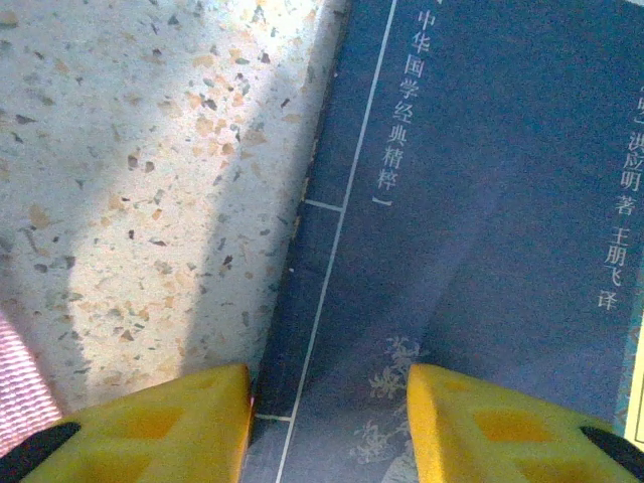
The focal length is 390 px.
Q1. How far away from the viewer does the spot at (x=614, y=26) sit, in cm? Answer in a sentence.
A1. Measured from the camera, the spot at (x=614, y=26) is 10.0cm away.

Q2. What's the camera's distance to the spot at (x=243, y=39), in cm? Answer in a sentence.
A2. The spot at (x=243, y=39) appears at a camera distance of 8.2cm.

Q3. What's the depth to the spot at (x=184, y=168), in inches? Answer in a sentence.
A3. The spot at (x=184, y=168) sits 3.2in from the camera.

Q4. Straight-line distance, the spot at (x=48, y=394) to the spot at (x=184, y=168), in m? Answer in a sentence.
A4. The direct distance between the spot at (x=48, y=394) and the spot at (x=184, y=168) works out to 0.051m.

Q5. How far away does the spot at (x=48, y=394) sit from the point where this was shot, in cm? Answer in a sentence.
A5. Measured from the camera, the spot at (x=48, y=394) is 7.5cm away.

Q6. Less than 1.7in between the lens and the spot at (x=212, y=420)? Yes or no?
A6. no

